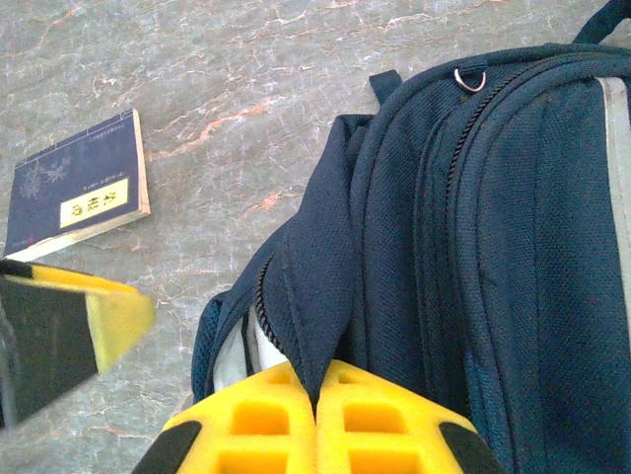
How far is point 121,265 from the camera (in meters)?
0.41

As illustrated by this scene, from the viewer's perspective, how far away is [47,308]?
15.6 cm

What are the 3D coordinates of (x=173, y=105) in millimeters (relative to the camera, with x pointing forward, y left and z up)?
(432, 165, 145)

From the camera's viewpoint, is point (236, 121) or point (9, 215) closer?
point (236, 121)

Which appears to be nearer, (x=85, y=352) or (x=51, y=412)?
(x=85, y=352)

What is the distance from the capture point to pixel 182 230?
39.4 cm

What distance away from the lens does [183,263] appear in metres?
0.39

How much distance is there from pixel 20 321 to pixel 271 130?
0.924 feet

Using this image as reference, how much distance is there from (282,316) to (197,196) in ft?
1.10

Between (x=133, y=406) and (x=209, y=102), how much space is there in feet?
1.05

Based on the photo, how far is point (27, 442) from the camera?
40.0 cm

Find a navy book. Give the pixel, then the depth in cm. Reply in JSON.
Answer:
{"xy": [79, 188], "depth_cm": 43.3}

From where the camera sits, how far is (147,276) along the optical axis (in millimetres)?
396

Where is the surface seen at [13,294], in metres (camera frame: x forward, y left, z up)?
(0.149, 0.120, -0.024)

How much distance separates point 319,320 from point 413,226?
0.05m

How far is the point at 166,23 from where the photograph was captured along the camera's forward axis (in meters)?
0.46

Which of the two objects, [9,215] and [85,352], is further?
[9,215]

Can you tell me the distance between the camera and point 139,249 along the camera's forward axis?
0.41 m
